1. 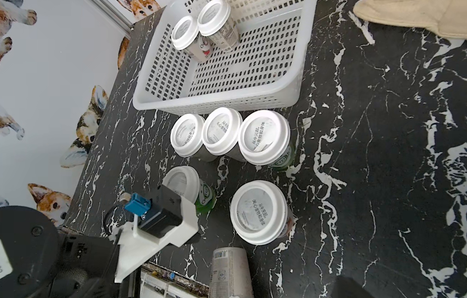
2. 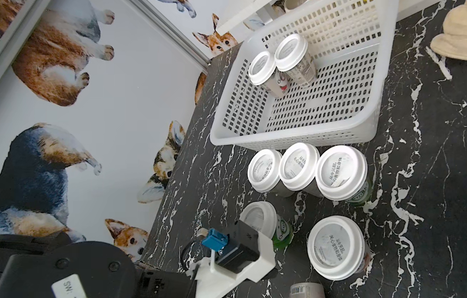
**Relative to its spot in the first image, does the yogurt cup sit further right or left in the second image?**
Right.

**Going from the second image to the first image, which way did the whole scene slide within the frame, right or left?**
Left.

